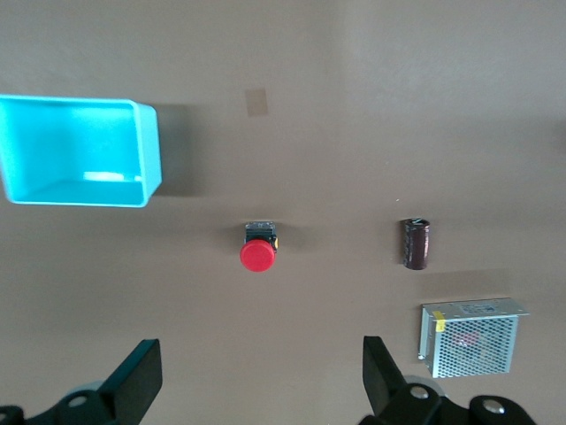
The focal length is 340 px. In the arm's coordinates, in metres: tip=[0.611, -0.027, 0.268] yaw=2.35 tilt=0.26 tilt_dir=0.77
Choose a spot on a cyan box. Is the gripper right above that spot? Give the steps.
Cyan box: pixel (80, 150)
Where the gripper would land: (277, 189)
Gap right in the picture ≈ -0.239 m
Gap up in the picture ≈ 0.052 m
Picture right, in the arm's axes = (cos(yaw), sin(yaw)) = (cos(2.35), sin(2.35)) = (-0.703, 0.711)
Picture up, in the arm's axes = (-sin(yaw), cos(yaw)) = (-0.711, -0.703)
Move = gap right × picture right + gap up × picture up = -0.239 × (-0.703, 0.711) + 0.052 × (-0.711, -0.703) = (0.131, -0.206) m
New position = tip + move = (0.611, -0.027) + (0.131, -0.206) = (0.742, -0.233) m
Distance to move = √(0.131² + (-0.206)²) = 0.244 m
Lined up (within 0.02 m)? 0.244 ≥ 0.02, so no
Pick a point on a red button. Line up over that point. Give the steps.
Red button: pixel (257, 249)
Where the gripper would land: (277, 189)
Gap right in the picture ≈ -0.022 m
Gap up in the picture ≈ -0.052 m
Picture right, in the arm's axes = (cos(yaw), sin(yaw)) = (cos(2.35), sin(2.35)) = (-0.703, 0.711)
Picture up, in the arm's axes = (-sin(yaw), cos(yaw)) = (-0.711, -0.703)
Move = gap right × picture right + gap up × picture up = -0.022 × (-0.703, 0.711) + (-0.052) × (-0.711, -0.703) = (0.052, 0.021) m
New position = tip + move = (0.611, -0.027) + (0.052, 0.021) = (0.663, -0.006) m
Distance to move = √(0.052² + 0.021²) = 0.056 m
Lined up already (within 0.02 m)? 0.056 ≥ 0.02, so no
